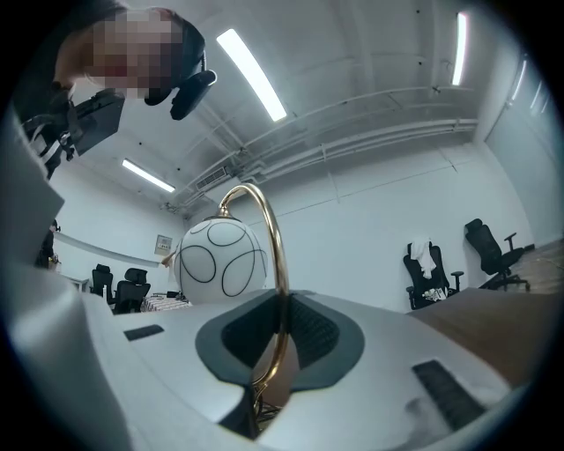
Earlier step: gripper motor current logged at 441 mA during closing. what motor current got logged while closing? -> 441 mA
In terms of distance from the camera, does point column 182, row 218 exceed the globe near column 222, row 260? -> yep
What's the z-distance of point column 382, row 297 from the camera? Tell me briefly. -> About 135 centimetres from the camera.
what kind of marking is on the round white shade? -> black looping outlines
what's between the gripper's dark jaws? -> a curved gold metal rod
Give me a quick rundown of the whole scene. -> A gripper is in the foreground with a curved gold rod between its dark jaws, and a round white shade hangs from the rod. Behind it is a white-walled room with black office chairs and long ceiling lights. A person with a blurred face is at the upper left.
